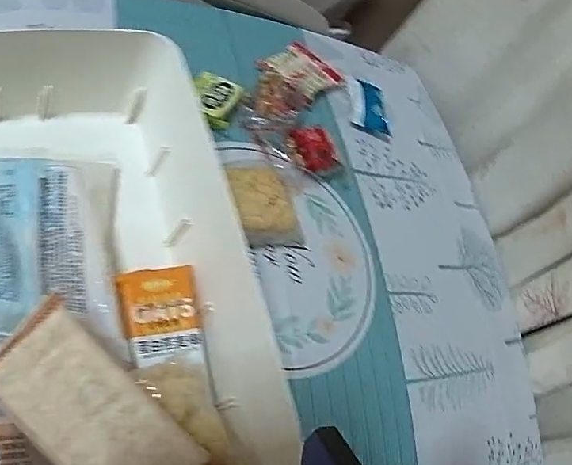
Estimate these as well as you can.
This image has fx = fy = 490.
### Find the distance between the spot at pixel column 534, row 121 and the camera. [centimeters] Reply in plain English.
The camera sees the spot at pixel column 534, row 121 at a depth of 55.7 centimeters.

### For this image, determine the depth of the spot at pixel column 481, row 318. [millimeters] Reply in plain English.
The camera sees the spot at pixel column 481, row 318 at a depth of 504 millimeters.

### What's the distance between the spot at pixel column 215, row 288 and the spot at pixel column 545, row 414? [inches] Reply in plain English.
Measured point to point, the spot at pixel column 215, row 288 and the spot at pixel column 545, row 414 are 17.9 inches apart.

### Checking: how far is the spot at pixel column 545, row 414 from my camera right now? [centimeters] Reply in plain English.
The camera is separated from the spot at pixel column 545, row 414 by 50.1 centimeters.

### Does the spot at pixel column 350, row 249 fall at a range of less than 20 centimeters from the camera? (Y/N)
N

